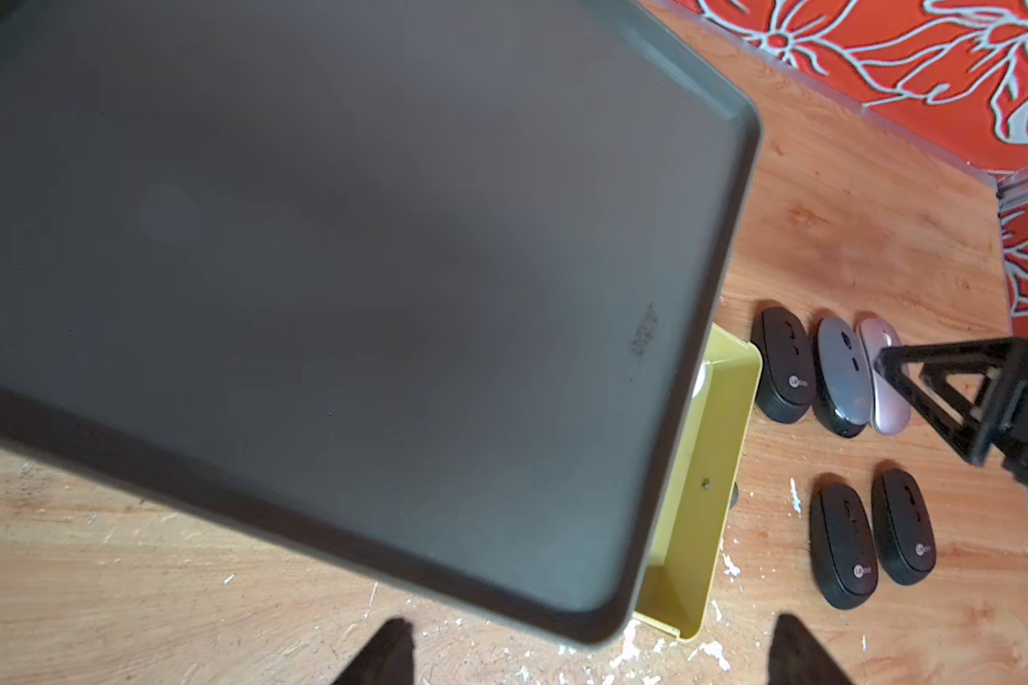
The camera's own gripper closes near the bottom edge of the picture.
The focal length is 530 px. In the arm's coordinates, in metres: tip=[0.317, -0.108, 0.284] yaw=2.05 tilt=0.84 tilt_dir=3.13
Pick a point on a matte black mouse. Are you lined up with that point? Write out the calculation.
Matte black mouse: at (785, 389)
Spot straight below the gripper: (493, 592)
Gap right in the image ≈ 0.312 m
Gap up in the image ≈ 0.102 m
Image right, in the arm's axes = (cos(yaw), sin(yaw)) = (cos(2.05), sin(2.05)) = (-0.461, 0.887)
Image up, in the arm's axes = (-sin(yaw), cos(yaw)) = (-0.887, -0.461)
Move = gap right × image right + gap up × image up = 0.312 × (-0.461, 0.887) + 0.102 × (-0.887, -0.461) = (-0.234, 0.230) m
Target = tip + move = (0.317, -0.108) + (-0.234, 0.230) = (0.083, 0.122) m
Length of the move = √((-0.234)² + 0.230²) = 0.328 m
Lined up (within 0.02 m)? 0.328 ≥ 0.02, so no
